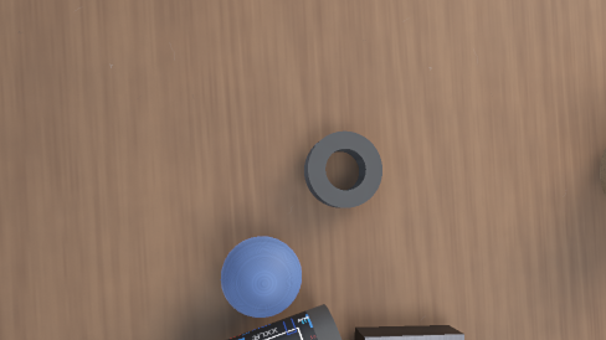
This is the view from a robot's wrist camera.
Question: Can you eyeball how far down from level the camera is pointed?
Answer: Roughly 80 degrees

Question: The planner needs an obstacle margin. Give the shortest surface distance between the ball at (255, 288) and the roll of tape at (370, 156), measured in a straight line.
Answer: Roughly 4 centimeters

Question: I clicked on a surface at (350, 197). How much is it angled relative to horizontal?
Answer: Roughly 0 degrees

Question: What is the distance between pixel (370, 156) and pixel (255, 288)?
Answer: Roughly 13 centimeters

